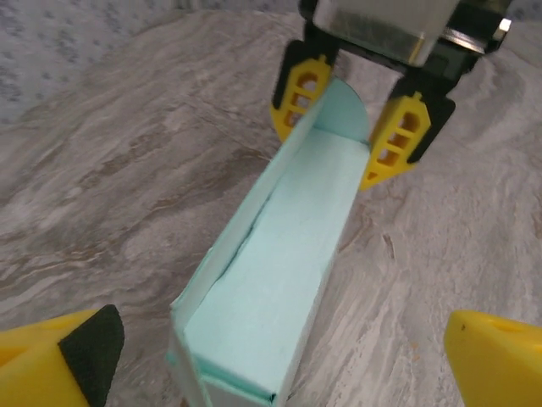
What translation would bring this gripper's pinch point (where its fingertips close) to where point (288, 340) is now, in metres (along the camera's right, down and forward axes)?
(0.003, 0.011, 0.019)

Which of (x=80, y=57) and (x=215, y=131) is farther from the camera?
(x=80, y=57)

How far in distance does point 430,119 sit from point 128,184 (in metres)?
0.290

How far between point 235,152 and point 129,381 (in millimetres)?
231

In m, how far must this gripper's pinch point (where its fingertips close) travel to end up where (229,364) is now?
0.028

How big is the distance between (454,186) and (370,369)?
183 millimetres

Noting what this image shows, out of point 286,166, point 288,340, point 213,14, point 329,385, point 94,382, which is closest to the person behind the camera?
point 94,382

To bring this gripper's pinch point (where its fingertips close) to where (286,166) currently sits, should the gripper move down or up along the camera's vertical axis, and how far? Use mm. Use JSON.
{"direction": "up", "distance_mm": 53}

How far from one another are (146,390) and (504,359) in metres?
0.212

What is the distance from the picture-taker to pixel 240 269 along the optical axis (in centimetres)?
12.7

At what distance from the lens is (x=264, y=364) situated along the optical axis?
4.25 inches

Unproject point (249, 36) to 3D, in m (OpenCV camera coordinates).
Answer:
(-0.044, -0.284, 0.559)

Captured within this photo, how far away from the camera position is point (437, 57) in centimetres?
15.8

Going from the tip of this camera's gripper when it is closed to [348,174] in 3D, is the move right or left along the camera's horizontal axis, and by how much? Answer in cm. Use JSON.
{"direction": "right", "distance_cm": 3.6}

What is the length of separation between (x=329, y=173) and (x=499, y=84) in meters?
0.362

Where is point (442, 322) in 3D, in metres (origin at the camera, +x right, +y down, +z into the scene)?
(0.113, 0.080, 0.222)

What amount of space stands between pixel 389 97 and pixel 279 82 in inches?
2.81

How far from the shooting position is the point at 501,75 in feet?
1.351

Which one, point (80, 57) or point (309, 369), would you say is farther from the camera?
point (80, 57)

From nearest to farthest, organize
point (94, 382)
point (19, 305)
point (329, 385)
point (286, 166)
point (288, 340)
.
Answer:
point (94, 382) → point (288, 340) → point (286, 166) → point (329, 385) → point (19, 305)

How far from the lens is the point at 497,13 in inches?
5.61

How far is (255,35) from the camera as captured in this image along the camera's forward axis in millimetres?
559

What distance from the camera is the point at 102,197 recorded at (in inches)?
13.13

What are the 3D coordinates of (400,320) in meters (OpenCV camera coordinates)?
(0.086, 0.079, 0.226)

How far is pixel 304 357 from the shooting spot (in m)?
0.216

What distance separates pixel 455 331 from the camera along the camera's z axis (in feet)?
0.288

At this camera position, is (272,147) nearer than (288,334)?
No
